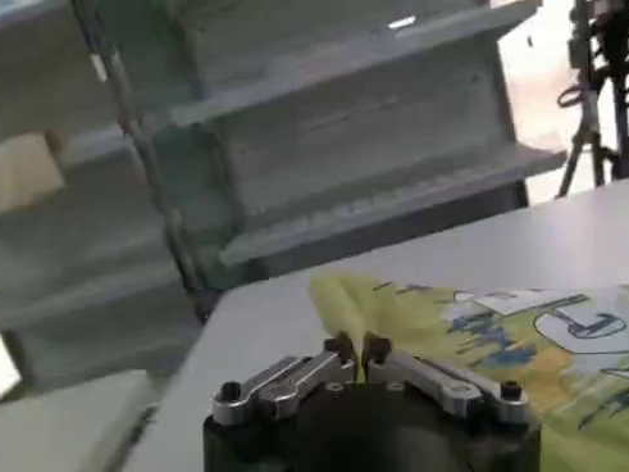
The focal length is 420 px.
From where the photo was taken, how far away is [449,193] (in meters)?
1.04

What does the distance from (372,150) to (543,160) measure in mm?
529

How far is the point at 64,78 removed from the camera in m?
1.38

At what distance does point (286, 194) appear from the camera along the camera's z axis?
142.1 centimetres

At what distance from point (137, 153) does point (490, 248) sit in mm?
760

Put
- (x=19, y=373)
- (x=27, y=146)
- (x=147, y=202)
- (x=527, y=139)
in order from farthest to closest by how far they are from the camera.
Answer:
(x=19, y=373) > (x=147, y=202) > (x=527, y=139) > (x=27, y=146)

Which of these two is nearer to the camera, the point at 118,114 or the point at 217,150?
the point at 118,114

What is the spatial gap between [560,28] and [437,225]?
28.61 inches

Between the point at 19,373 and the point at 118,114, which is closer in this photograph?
the point at 118,114

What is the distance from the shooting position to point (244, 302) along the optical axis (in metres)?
0.56

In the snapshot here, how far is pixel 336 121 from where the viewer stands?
135.4cm

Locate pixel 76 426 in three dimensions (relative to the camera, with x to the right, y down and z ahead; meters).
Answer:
(-0.216, 0.173, 0.387)

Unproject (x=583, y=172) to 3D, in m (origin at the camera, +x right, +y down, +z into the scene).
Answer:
(0.857, -0.202, 1.305)

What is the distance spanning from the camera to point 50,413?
42.6cm

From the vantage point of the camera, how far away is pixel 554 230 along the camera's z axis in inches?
18.75

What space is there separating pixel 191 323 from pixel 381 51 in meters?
1.10

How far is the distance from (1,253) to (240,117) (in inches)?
38.25

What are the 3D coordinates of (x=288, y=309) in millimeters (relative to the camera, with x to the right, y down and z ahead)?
(-29, 87, 498)

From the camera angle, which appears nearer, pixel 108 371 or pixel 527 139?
pixel 527 139

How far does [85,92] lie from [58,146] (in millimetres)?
393

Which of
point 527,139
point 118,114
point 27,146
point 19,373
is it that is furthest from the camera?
point 19,373

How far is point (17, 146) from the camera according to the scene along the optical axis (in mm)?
1048

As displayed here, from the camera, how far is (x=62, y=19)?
3.759ft
